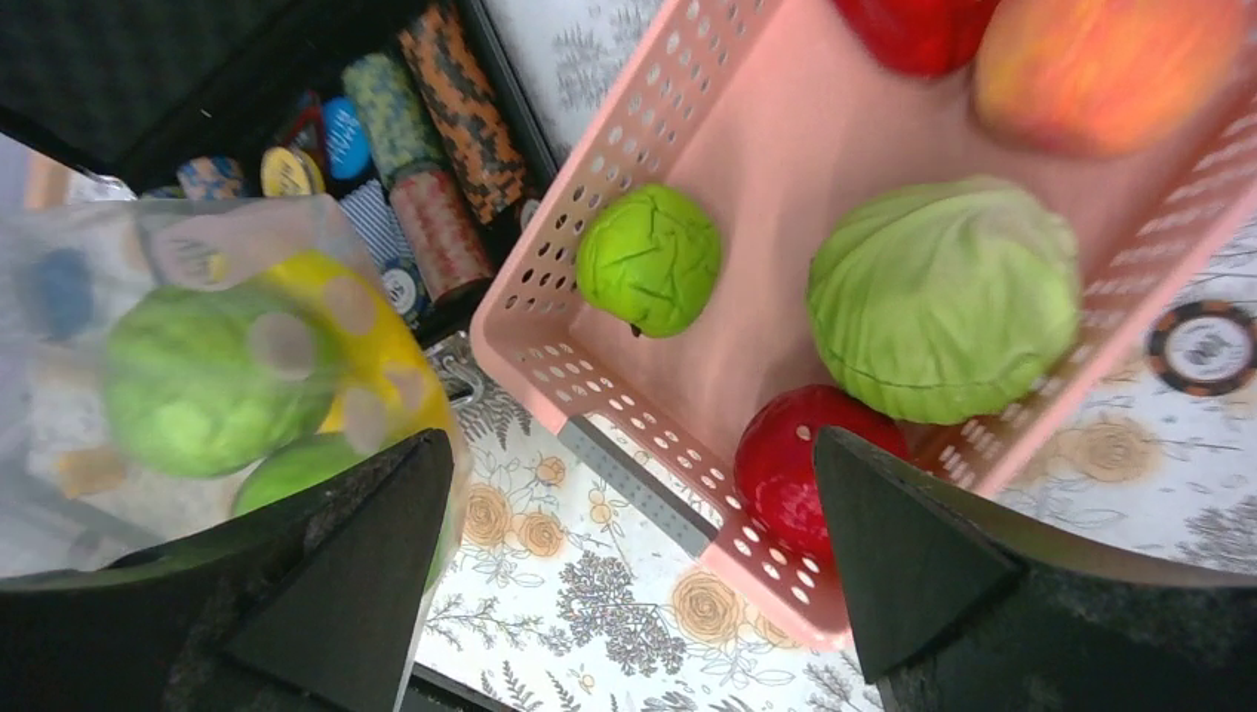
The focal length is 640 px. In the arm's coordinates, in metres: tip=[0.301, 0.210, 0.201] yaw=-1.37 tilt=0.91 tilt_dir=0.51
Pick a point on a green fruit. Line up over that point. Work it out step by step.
Green fruit: at (648, 255)
Where the gripper would land: (772, 389)
Gap right in the picture ≈ -0.042 m
Gap up in the picture ≈ 0.062 m
Picture right, in the arm's axes = (cos(yaw), sin(yaw)) = (cos(-1.37), sin(-1.37)) = (0.199, -0.980)
Picture up, in the arm's axes = (-sin(yaw), cos(yaw)) = (0.980, 0.199)
Move = gap right × picture right + gap up × picture up = -0.042 × (0.199, -0.980) + 0.062 × (0.980, 0.199) = (0.052, 0.053) m
Target = tip + move = (0.301, 0.210) + (0.052, 0.053) = (0.353, 0.263) m
Distance to move = √(0.052² + 0.053²) = 0.074 m
Lined up before moving (within 0.02 m)? 0.074 ≥ 0.02, so no
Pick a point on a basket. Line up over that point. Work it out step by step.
Basket: at (756, 117)
Where the gripper would land: (772, 389)
Gap right in the picture ≈ -0.007 m
Gap up in the picture ≈ 0.138 m
Picture right, in the arm's axes = (cos(yaw), sin(yaw)) = (cos(-1.37), sin(-1.37)) = (0.199, -0.980)
Picture up, in the arm's axes = (-sin(yaw), cos(yaw)) = (0.980, 0.199)
Move = gap right × picture right + gap up × picture up = -0.007 × (0.199, -0.980) + 0.138 × (0.980, 0.199) = (0.134, 0.034) m
Target = tip + move = (0.301, 0.210) + (0.134, 0.034) = (0.435, 0.244) m
Distance to move = √(0.134² + 0.034²) = 0.138 m
Lined up before moving (within 0.02 m)? 0.138 ≥ 0.02, so no
